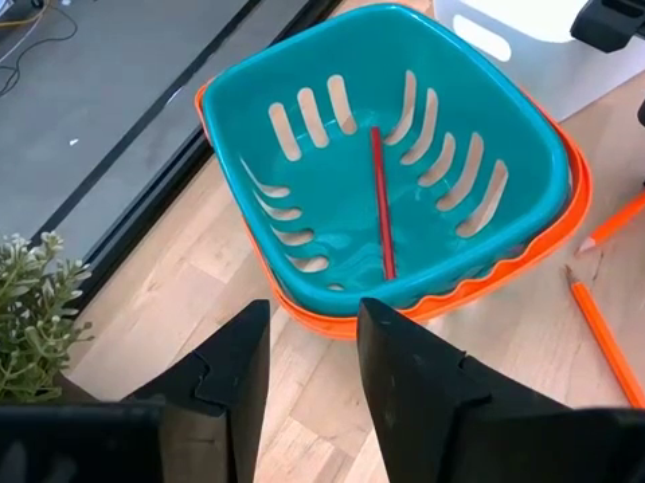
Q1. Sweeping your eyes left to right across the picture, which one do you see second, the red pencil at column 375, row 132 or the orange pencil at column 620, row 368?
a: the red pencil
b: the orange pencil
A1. b

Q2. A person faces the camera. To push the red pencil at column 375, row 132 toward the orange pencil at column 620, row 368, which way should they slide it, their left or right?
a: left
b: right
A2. a

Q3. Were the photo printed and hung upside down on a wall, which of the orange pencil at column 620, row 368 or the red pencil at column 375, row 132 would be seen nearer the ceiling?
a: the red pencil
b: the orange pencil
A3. b

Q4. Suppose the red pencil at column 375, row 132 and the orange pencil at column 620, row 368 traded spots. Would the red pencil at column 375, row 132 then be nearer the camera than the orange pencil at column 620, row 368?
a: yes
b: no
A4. a

